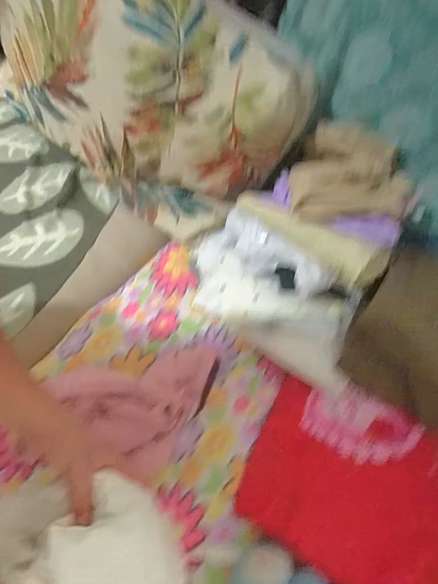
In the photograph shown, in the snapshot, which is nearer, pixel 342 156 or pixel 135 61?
pixel 342 156

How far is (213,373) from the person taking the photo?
0.58 metres

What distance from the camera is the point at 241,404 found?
1.864 feet

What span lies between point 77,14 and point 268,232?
0.50 m

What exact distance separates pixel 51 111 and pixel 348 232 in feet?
2.14

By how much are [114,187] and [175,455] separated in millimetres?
536

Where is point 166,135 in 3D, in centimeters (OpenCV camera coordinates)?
(-9.0, -26.9, 55.6)

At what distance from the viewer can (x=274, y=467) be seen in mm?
529

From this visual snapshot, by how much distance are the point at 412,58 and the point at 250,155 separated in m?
0.25

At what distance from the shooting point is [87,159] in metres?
0.69

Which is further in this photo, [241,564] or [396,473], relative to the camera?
[396,473]

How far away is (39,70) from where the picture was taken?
0.64 metres

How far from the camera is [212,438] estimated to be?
1.793 feet

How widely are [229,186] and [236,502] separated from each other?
0.53 metres

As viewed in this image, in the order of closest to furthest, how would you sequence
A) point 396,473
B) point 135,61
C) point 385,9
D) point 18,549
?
point 18,549 → point 385,9 → point 396,473 → point 135,61

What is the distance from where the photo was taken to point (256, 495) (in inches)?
20.10

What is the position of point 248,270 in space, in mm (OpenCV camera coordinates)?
(52, -37, 568)

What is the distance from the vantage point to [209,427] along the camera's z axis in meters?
0.55

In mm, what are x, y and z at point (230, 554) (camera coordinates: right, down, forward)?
(16, 387, 478)

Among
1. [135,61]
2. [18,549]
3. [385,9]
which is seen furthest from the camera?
[135,61]

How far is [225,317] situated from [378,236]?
27.8 cm

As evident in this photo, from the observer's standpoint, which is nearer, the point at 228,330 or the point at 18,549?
the point at 18,549

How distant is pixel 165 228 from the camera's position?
0.69 metres
